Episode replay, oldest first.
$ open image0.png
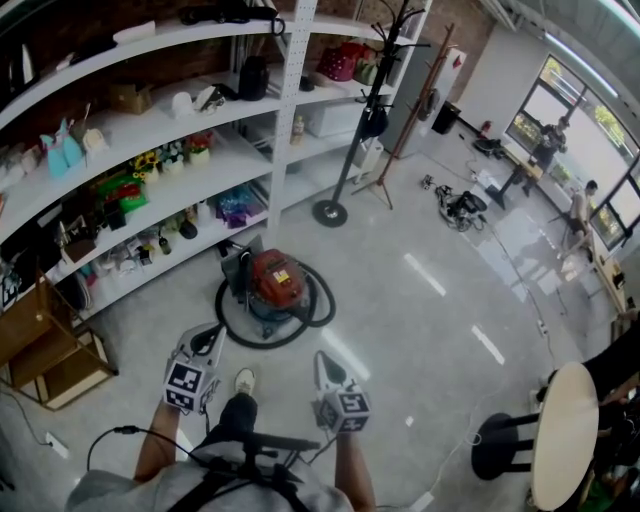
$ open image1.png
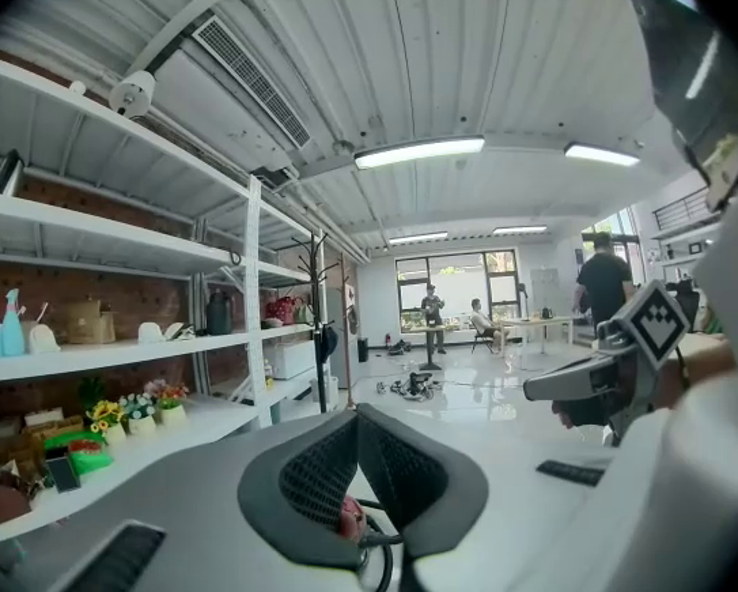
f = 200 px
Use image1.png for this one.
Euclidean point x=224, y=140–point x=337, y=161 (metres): 1.17
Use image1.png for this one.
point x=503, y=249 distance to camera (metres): 4.93
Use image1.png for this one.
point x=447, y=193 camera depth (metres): 3.08
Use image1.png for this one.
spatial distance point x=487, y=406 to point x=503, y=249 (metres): 4.51
